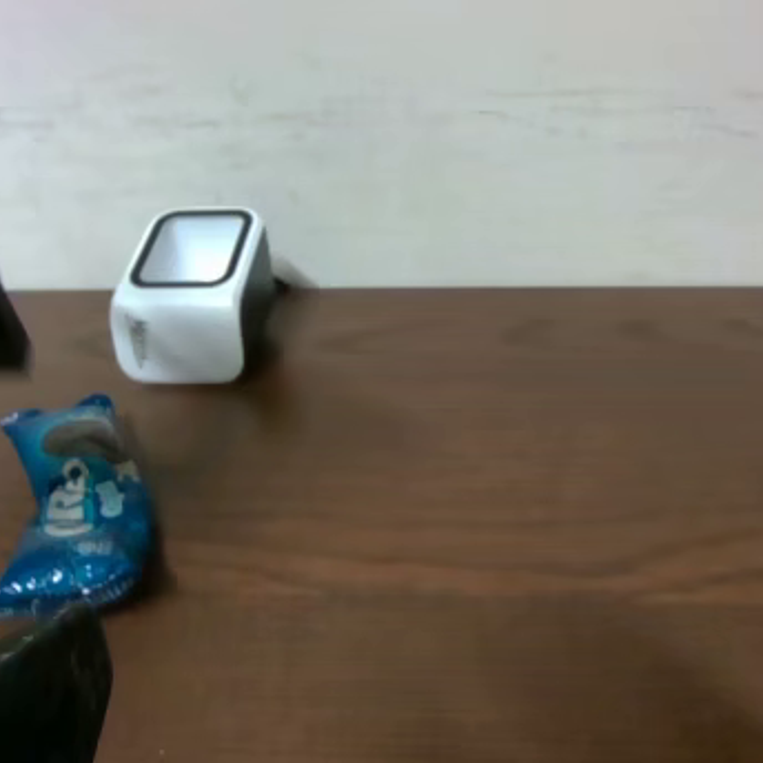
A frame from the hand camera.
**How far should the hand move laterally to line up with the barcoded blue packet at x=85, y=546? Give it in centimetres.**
Roughly 16.5cm to the left.

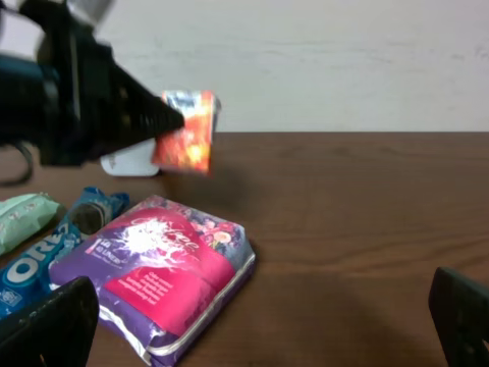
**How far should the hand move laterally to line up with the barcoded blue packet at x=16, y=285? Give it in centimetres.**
Roughly 20.3cm to the left.

